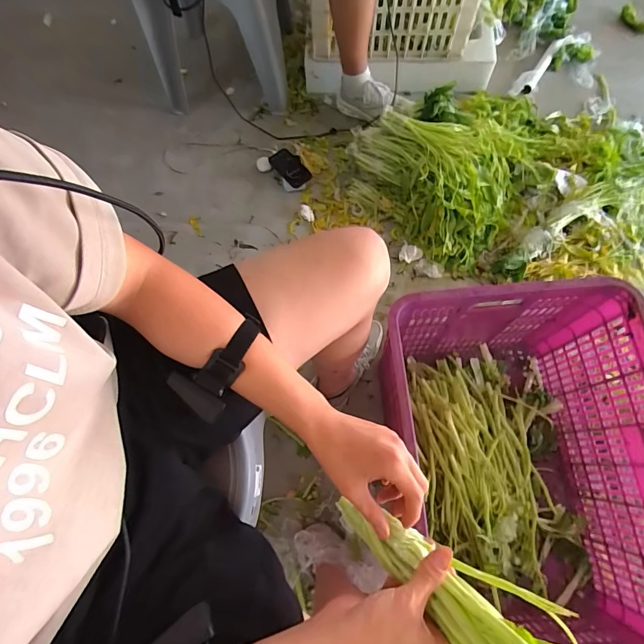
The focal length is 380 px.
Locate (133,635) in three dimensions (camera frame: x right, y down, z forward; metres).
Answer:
(-0.169, 0.281, 0.338)

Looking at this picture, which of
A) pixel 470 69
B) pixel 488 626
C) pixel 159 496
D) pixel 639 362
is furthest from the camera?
pixel 470 69

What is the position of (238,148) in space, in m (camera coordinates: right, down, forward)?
(-0.279, -0.582, 1.265)

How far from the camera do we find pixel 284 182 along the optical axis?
1.21 m

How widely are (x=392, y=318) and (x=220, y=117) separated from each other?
3.623 ft

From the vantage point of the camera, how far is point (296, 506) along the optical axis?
2.936 ft

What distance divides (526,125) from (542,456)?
97.1 centimetres

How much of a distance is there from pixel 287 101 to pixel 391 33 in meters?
0.42

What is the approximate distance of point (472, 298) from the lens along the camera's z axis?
25.78 inches

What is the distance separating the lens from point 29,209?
0.916ft

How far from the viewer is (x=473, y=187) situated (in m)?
1.00

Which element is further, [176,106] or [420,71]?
[176,106]

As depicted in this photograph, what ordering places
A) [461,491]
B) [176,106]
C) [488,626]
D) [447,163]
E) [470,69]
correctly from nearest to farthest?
1. [488,626]
2. [461,491]
3. [447,163]
4. [470,69]
5. [176,106]

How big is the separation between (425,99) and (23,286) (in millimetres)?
1095

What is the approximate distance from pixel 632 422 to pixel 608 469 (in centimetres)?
12.6

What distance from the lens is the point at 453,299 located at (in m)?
0.66

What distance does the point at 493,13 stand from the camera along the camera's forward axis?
3.946 feet

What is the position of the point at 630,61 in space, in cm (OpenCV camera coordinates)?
(98.5, -83.2, 120.3)

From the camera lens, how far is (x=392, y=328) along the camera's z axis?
2.118ft

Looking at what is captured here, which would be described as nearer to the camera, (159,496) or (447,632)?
(447,632)

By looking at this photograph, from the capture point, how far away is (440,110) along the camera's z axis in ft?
3.41

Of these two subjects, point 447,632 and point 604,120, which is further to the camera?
point 604,120

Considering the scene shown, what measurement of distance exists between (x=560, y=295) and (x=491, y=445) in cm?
34.0
